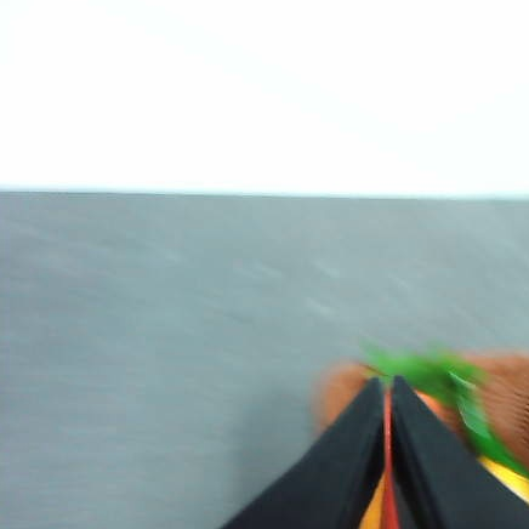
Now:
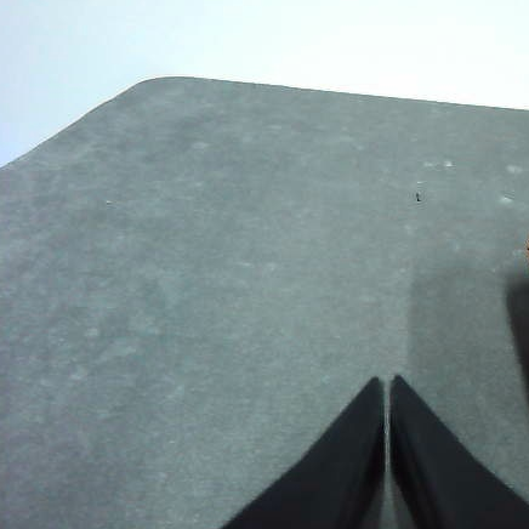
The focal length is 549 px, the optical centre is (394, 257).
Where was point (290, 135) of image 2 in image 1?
[116, 259]
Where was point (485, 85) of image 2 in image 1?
[306, 180]
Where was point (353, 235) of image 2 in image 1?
[182, 376]
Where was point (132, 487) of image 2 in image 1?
out of view
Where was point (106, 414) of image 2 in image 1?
out of view
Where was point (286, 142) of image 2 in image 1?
[113, 269]
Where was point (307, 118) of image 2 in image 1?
[134, 233]
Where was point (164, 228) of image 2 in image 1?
out of view
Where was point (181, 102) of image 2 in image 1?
out of view
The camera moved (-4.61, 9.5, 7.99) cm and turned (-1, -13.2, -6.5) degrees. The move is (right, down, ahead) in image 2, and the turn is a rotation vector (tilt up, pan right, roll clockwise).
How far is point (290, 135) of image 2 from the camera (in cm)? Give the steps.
Match in image 1: (116, 259)
Lens distortion: small
Corrected for the turn = (116, 259) rotated by (1, 13.2, 6.5) degrees = (262, 228)
Disparity in y = 228 - 135 = 93 px
Pixels from centre = 228 - 257 = -29 px
Depth = (focal length * move down - pixels from centre * move ahead) / disparity = (549 * 9.5 - (-29) * 7.99) / 93 = (5215.5 - (-231.71)) / 93 = 5447.21 / 93 = 58.6 cm
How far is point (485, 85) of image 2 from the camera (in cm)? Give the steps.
Match in image 1: (306, 180)
Lens distortion: small
Corrected for the turn = (306, 180) rotated by (1, 13.2, 6.5) degrees = (443, 169)
Disparity in y = 169 - 85 = 84 px
Pixels from centre = 169 - 257 = -88 px
Depth = (focal length * move down - pixels from centre * move ahead) / disparity = (549 * 9.5 - (-88) * 7.99) / 84 = (5215.5 - (-703.12)) / 84 = 5918.62 / 84 = 70.5 cm
